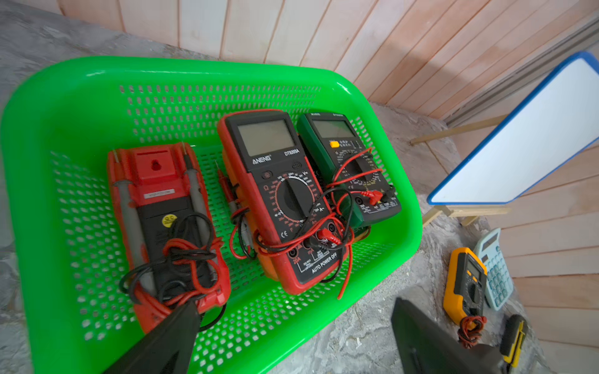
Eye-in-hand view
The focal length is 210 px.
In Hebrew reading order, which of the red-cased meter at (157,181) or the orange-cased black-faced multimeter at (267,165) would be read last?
the red-cased meter
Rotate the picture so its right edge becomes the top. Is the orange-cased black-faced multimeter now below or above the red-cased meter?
above
